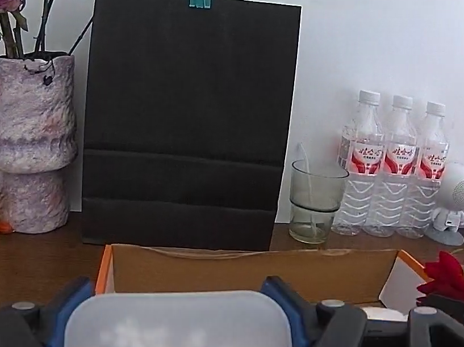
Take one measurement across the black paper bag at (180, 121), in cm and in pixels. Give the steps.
Physical size ≈ 25.2 cm
Endpoints: (85, 113), (287, 131)
Size in the image = sqrt((287 - 85)^2 + (131 - 113)^2) = 203 px
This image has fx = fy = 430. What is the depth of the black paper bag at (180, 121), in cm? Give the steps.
Distance = focal length * physical size / size in the image = 430 * 25.2 / 203 = 53.4 cm
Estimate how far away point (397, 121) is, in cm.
59.5
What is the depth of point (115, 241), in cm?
55.7
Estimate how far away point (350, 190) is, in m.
0.610
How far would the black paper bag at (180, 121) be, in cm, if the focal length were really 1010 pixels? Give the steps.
Distance = focal length * physical size / size in the image = 1010 * 25.2 / 203 = 125.4 cm
